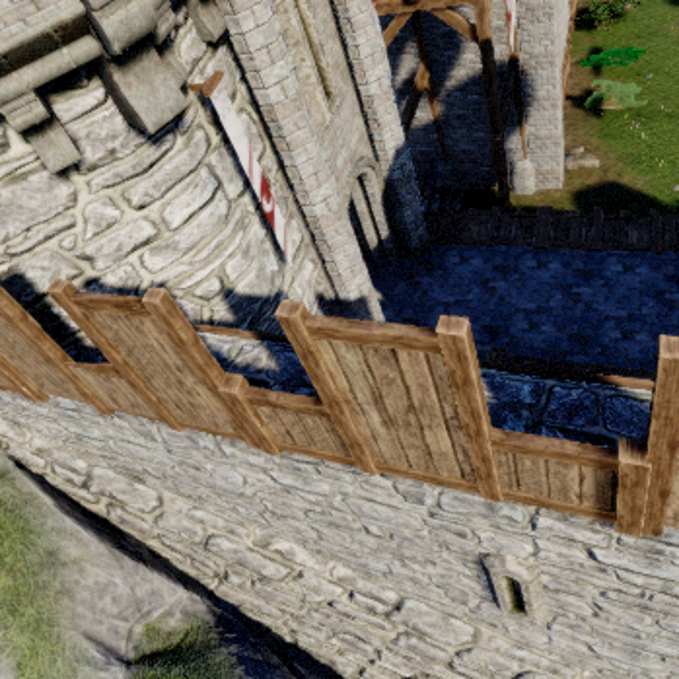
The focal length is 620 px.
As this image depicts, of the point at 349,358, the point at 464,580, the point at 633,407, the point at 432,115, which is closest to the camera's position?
the point at 349,358

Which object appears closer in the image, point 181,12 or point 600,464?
point 600,464

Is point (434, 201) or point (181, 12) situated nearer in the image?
point (181, 12)

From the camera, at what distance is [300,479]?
6.54 meters

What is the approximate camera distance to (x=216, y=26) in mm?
6236

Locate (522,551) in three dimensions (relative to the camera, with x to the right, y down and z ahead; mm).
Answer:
(1604, 1818, 6144)

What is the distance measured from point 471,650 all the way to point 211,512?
387cm

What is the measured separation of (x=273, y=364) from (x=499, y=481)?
7.94ft

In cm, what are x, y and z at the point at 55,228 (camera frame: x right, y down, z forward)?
(-291, -115, 607)

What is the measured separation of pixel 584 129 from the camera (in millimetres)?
22817

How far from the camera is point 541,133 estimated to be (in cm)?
1958

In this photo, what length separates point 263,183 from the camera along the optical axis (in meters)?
7.41

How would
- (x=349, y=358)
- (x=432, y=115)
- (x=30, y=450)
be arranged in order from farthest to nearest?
(x=432, y=115) > (x=30, y=450) > (x=349, y=358)

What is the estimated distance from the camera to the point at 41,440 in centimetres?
871

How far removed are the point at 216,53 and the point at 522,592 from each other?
6.52 m

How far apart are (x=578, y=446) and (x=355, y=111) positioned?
7.78m

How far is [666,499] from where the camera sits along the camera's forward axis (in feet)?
14.2

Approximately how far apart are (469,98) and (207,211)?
14.9 m

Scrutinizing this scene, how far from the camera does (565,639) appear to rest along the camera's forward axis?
8.06m

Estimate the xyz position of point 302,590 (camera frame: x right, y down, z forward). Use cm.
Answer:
(-56, 334, 933)

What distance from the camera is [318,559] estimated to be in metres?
8.85

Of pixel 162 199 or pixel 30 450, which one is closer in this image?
pixel 162 199

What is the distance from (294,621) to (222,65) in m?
8.29
